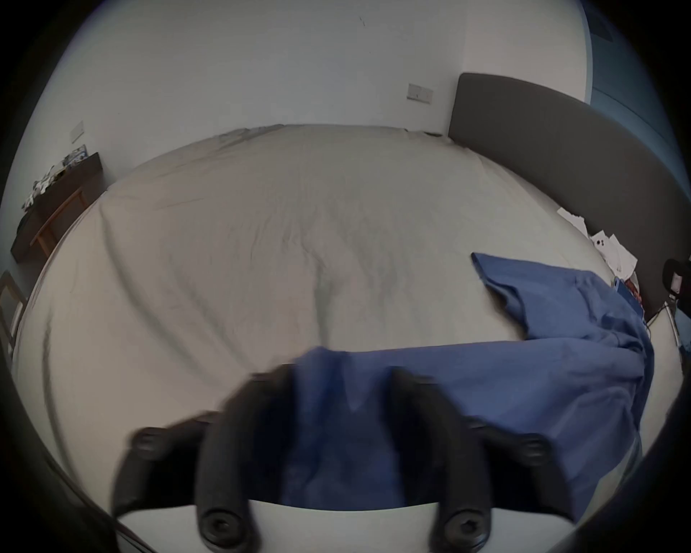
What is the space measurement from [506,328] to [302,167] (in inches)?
15.72

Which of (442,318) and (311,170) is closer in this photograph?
(442,318)

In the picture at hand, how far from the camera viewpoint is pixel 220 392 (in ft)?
0.320

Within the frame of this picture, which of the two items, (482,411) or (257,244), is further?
(257,244)

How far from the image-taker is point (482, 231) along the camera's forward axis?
24.3 cm

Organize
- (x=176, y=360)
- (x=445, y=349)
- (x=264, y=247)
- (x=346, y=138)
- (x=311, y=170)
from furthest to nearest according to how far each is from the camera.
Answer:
(x=346, y=138)
(x=311, y=170)
(x=264, y=247)
(x=445, y=349)
(x=176, y=360)

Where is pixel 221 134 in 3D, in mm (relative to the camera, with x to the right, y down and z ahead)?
(-640, -733, 755)

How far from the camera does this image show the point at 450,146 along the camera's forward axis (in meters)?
0.752

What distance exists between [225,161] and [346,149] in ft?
1.016

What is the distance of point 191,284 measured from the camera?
0.491 ft

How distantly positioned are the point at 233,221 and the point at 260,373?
0.185m

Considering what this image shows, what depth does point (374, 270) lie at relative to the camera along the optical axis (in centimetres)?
17.6

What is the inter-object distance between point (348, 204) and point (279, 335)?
18.7 cm

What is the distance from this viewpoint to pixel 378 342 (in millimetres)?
131

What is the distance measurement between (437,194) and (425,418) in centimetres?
33.9

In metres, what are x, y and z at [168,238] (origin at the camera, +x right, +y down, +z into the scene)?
(-0.224, -0.049, 0.192)

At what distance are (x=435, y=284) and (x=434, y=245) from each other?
0.193 feet

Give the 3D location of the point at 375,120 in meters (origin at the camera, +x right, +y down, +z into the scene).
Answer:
(0.171, -0.895, 0.940)

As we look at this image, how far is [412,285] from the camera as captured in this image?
167 mm

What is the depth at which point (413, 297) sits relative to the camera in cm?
15.9

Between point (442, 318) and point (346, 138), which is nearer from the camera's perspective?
point (442, 318)

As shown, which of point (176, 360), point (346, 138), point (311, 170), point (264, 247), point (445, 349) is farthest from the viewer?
point (346, 138)

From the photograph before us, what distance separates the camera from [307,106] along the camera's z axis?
80.6cm
